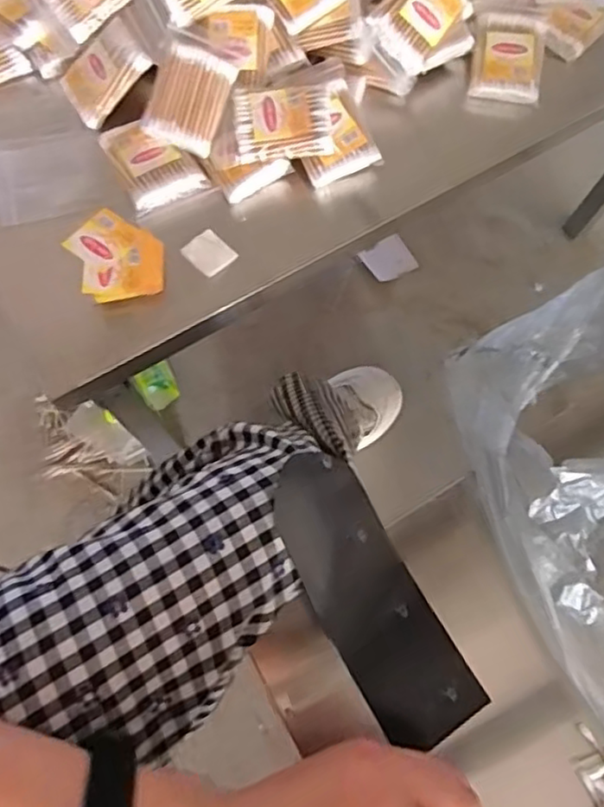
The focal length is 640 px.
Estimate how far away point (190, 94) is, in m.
0.47
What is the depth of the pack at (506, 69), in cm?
54.3
